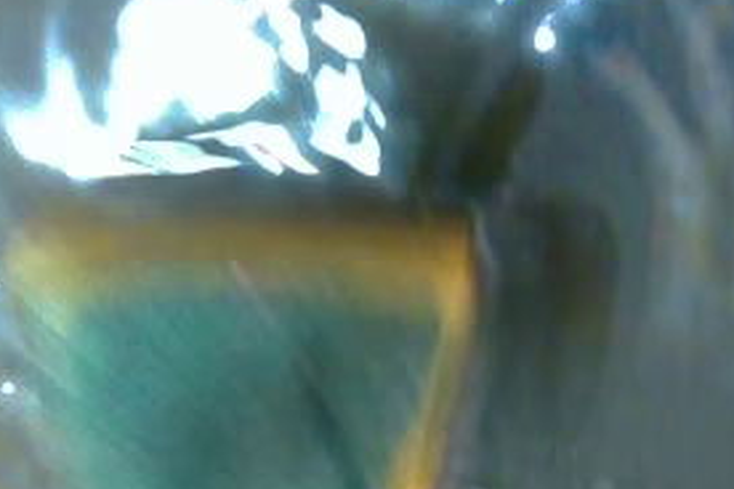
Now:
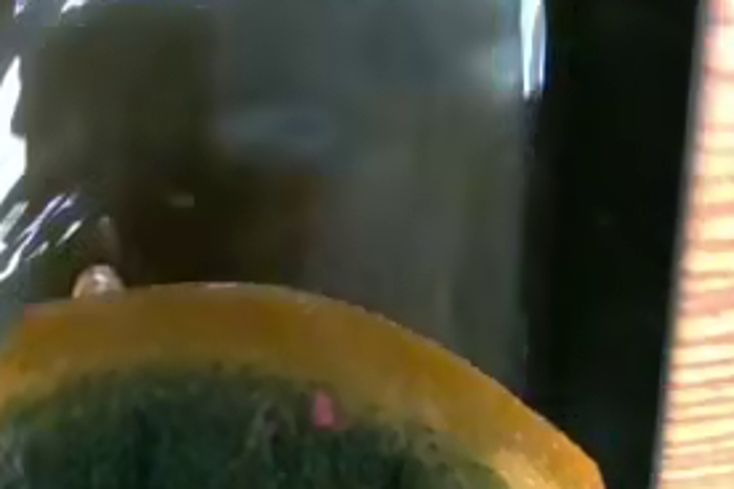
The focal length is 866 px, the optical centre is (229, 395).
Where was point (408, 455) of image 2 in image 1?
moved
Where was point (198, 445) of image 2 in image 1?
moved
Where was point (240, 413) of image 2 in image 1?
moved
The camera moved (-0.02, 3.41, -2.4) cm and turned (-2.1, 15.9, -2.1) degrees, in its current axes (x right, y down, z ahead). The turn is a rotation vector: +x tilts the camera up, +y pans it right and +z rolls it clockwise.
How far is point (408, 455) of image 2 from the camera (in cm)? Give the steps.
In image 1: it moved, so can't triangulate
Depth ≈ 7.2 cm
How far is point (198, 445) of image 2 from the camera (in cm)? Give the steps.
In image 1: it moved, so can't triangulate
Depth ≈ 7.2 cm
